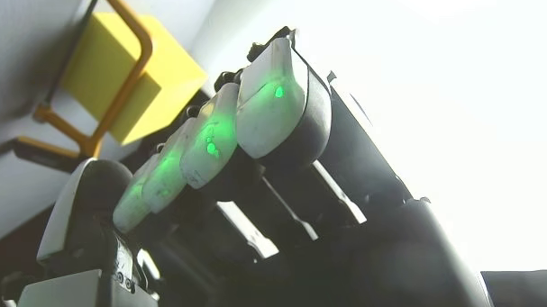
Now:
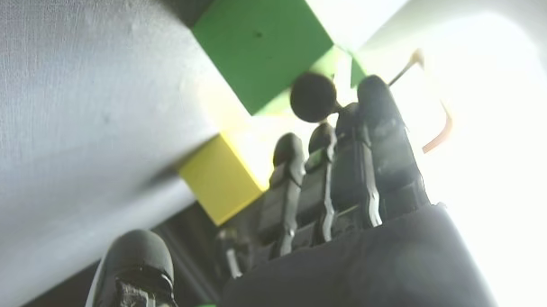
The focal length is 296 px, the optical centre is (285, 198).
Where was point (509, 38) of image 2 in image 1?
out of view
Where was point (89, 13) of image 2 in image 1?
out of view
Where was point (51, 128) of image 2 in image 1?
out of view
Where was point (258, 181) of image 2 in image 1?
[154, 75]
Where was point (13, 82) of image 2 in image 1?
out of view
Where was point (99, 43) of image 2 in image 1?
out of view
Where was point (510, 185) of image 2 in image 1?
[474, 68]
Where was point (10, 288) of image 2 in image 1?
out of view
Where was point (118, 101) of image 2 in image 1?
out of view
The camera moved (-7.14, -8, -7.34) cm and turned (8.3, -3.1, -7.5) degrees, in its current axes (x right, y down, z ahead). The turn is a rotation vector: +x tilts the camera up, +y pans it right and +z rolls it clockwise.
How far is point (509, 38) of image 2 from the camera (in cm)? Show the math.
Same point in image 1: out of view, so can't triangulate
Depth by eye ≈ 45.6 cm
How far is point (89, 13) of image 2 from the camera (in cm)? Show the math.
Same point in image 1: out of view, so can't triangulate
Depth by eye ≈ 12.0 cm
